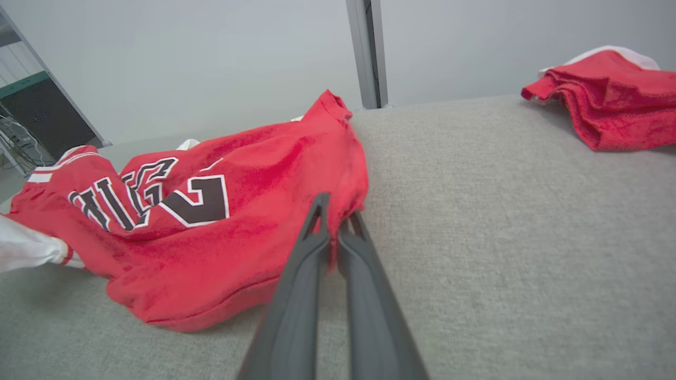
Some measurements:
What's the z-distance of the spot at pixel (229, 221) from the camera? Answer in a sentence.

It's 7.4 inches away.

distance from camera to the spot at pixel (65, 197)? Tell me briefly.

Approximately 8.1 inches.

what is distance between the spot at pixel (65, 197) and the spot at pixel (514, 153)
Answer in a sentence.

It's about 14.9 inches.

What depth does the camera see the spot at pixel (519, 239) at? Answer in a sentence.

The depth is 6.0 inches.

How far away does the spot at pixel (303, 82) sit from the point where this was shot? Answer in a sentence.

That's 25.9 inches.

